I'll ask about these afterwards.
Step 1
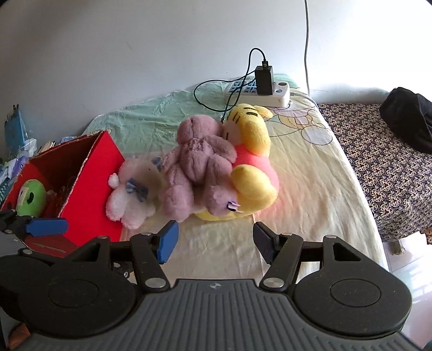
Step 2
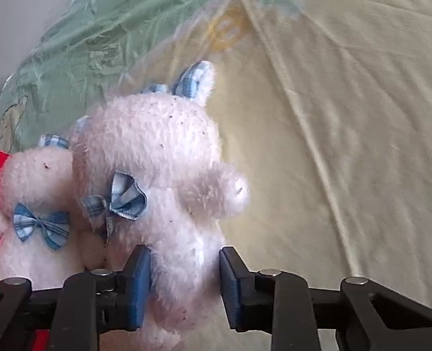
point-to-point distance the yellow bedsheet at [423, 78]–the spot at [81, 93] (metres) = 0.34
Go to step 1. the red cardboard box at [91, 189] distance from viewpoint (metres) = 0.25
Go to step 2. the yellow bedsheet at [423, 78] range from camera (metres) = 0.15
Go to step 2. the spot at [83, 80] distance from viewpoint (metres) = 0.40
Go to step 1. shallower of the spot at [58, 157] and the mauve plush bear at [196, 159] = mauve plush bear at [196, 159]
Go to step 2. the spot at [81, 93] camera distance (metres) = 0.39
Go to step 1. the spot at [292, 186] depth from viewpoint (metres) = 0.30
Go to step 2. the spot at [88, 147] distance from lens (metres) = 0.16
